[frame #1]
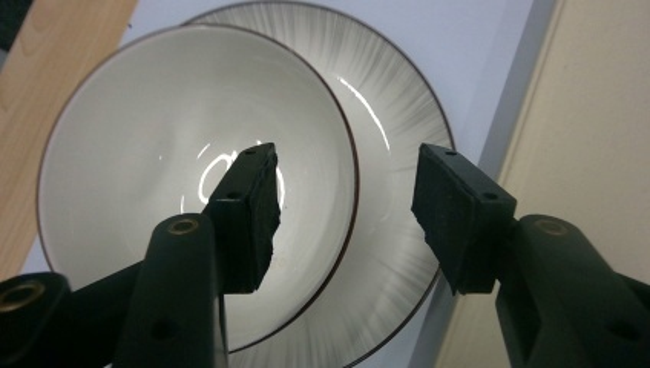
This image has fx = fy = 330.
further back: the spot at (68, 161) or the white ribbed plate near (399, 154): the white ribbed plate near (399, 154)
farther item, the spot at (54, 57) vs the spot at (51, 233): the spot at (54, 57)
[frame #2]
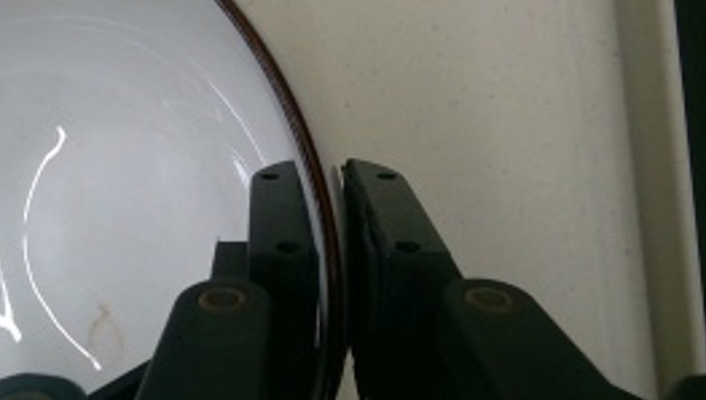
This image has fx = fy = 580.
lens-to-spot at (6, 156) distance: 0.138 meters
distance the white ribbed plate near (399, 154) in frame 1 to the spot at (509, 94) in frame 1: 0.067 meters
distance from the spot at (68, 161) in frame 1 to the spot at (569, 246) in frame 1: 0.169 meters
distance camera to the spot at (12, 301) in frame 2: 0.145 meters
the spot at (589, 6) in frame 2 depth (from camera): 0.141 meters
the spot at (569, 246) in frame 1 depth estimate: 0.067 meters
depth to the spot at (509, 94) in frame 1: 0.173 meters
